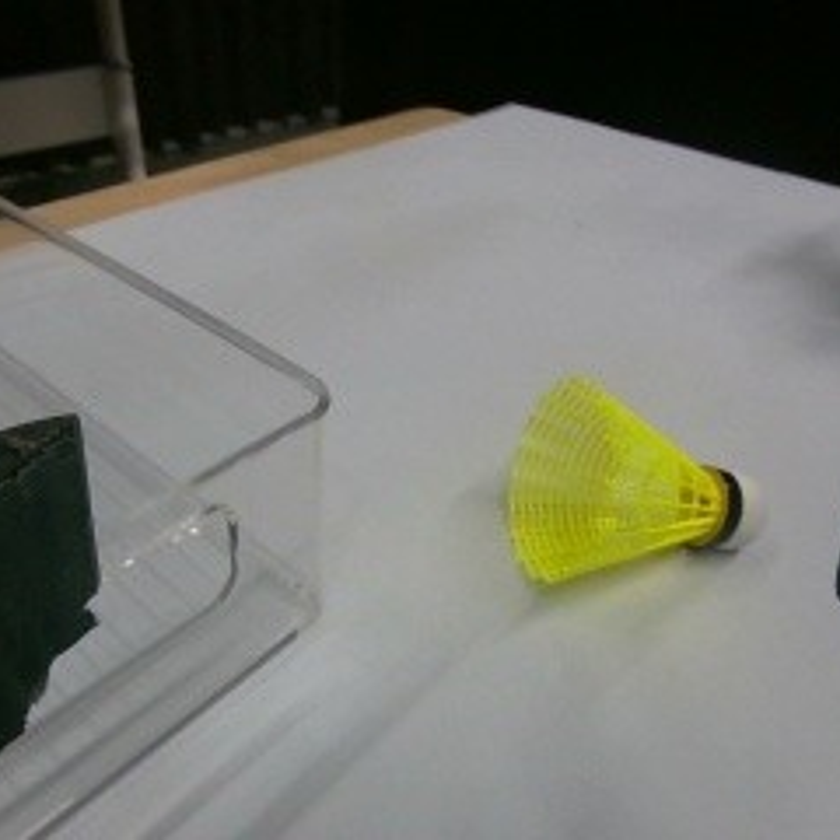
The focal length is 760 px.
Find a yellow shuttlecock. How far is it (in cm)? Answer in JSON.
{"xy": [670, 495], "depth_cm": 23.7}
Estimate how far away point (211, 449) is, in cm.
24.0
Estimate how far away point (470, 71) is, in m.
1.57
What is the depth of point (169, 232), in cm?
44.0
